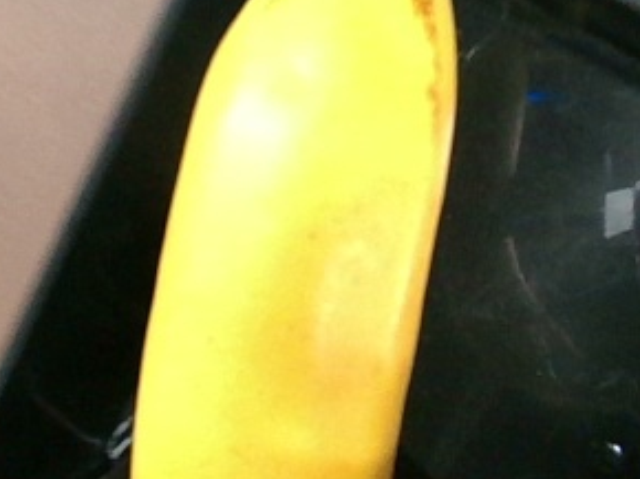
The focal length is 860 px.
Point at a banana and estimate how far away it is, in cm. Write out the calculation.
Location: (292, 365)
Opposite edges: (158, 282), (422, 305)
Size in pixels = √((422 - 158)² + (305 - 282)²) = 265 px
Actual size ≈ 3.3 cm
Distance = focal length · actual size / size in pixels = 860 · 3.3 / 265 = 10.7 cm
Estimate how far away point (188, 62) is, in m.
0.300
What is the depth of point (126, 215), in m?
0.314
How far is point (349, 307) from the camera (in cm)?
10.4
